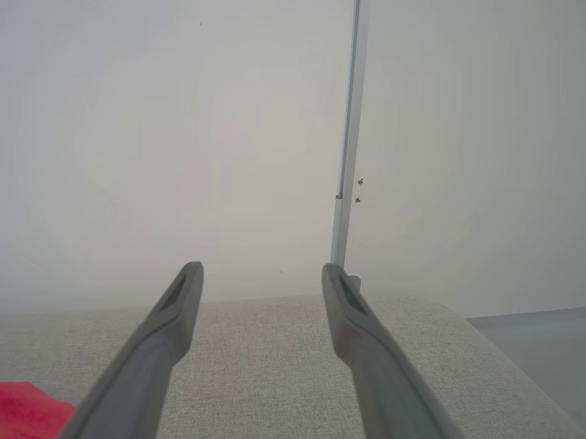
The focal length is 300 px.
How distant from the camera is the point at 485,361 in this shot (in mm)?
358

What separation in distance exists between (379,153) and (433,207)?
18.4 centimetres

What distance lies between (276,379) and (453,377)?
7.17 inches

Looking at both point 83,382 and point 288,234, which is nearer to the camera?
point 83,382

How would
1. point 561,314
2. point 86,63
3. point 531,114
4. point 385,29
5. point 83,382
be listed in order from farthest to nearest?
point 561,314 → point 531,114 → point 385,29 → point 86,63 → point 83,382

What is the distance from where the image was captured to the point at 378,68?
544 millimetres

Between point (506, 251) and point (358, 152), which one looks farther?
point (506, 251)

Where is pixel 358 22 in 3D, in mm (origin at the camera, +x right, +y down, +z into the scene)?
(105, -316, 494)

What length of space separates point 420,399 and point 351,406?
259 mm

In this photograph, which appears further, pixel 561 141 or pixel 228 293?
pixel 561 141

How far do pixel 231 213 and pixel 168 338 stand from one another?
1.545 feet

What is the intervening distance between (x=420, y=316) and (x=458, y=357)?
7.8 cm

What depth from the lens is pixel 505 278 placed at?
0.811 metres

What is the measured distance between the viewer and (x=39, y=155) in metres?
0.427

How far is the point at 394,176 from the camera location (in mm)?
630

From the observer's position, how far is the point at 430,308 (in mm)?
456

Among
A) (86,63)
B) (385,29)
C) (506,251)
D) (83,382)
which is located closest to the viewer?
(83,382)

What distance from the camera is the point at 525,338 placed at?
0.940 meters

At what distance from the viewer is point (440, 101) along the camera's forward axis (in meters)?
0.600

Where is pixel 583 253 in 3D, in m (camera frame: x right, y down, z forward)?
(0.757, 0.089, 0.851)

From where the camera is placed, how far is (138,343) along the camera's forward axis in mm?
72

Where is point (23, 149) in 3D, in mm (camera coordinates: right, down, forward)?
(-416, -109, 418)

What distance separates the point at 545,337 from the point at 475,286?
39.1 cm
